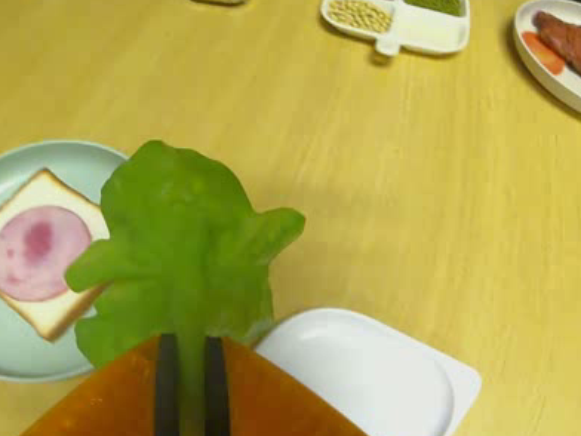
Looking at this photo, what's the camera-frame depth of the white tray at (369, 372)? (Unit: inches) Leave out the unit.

11.1

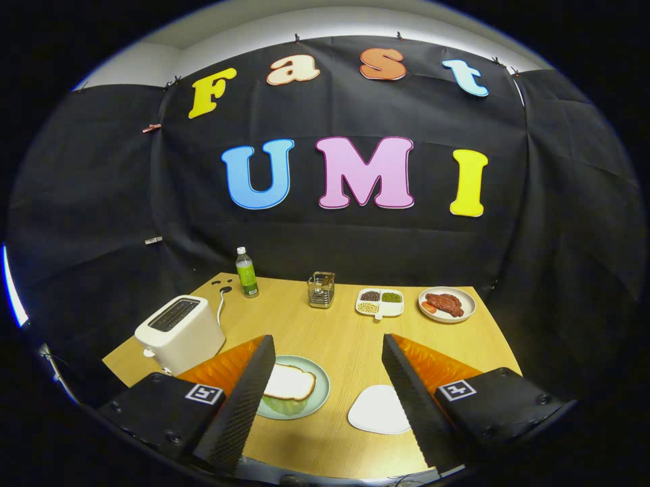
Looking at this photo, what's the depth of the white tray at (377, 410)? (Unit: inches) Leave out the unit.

11.7

